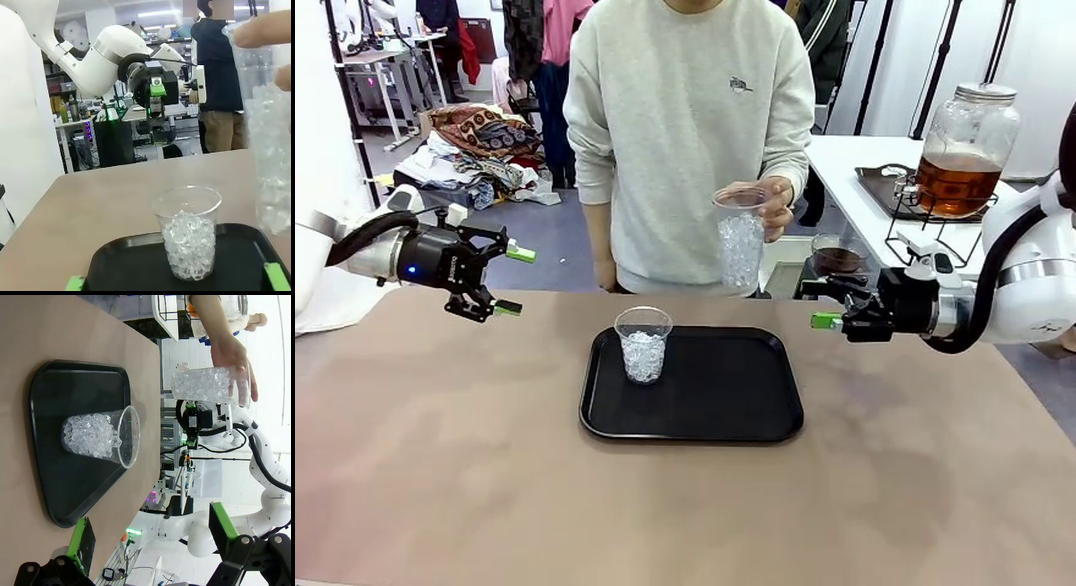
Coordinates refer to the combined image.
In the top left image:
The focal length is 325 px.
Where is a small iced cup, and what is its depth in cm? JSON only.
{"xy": [188, 232], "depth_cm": 37.9}
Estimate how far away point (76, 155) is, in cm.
334.3
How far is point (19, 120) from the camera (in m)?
1.731
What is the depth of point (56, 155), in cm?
195.8
